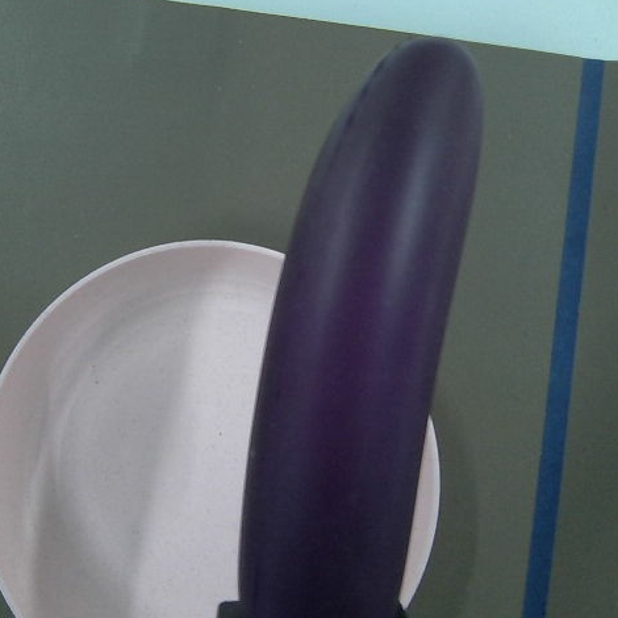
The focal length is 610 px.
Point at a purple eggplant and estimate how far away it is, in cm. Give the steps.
Location: (376, 243)
Endpoints: (273, 315), (439, 346)
Span in the image = sqrt((439 - 273)**2 + (346 - 315)**2) = 169 px
True span ~ 2.6 cm
Distance = focal length * true span / span in the image = 610 * 2.6 / 169 = 9.4 cm
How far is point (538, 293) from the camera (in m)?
0.293
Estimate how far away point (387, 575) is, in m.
0.092
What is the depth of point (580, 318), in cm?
29.0
